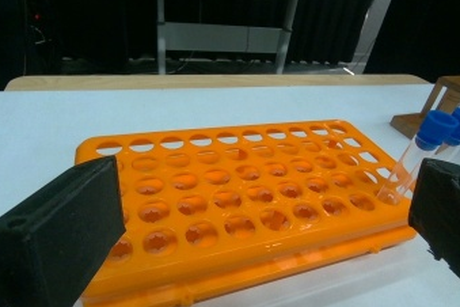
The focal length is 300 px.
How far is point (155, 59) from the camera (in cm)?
211.9
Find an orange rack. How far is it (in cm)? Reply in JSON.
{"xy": [253, 207], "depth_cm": 18.3}
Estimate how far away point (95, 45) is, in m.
1.611
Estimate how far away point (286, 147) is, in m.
0.247
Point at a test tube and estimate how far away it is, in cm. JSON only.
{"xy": [440, 124], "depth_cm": 16.2}
